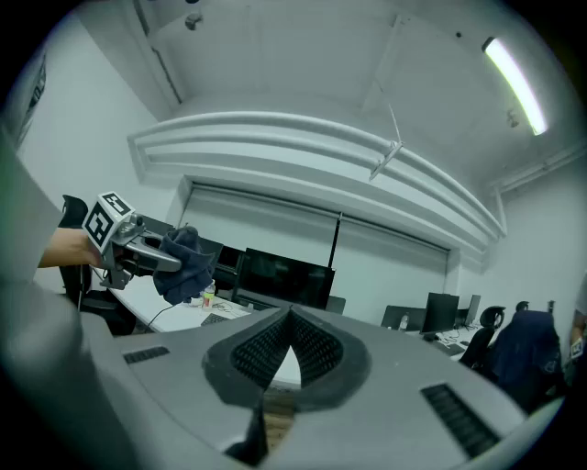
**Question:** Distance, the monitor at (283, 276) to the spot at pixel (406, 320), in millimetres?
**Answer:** Between the monitor at (283, 276) and the spot at pixel (406, 320), the distance is 1119 millimetres.

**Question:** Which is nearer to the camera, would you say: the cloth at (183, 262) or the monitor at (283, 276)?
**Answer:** Of the cloth at (183, 262) and the monitor at (283, 276), the camera is closer to the cloth.

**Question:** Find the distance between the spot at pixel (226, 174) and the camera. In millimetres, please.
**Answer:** The camera is separated from the spot at pixel (226, 174) by 1227 millimetres.

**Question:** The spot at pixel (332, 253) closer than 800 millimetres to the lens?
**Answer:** No.

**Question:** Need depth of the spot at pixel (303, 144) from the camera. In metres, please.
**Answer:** From where the picture was taken, the spot at pixel (303, 144) is about 0.901 metres away.

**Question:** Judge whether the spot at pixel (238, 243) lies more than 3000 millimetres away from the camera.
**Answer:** No.

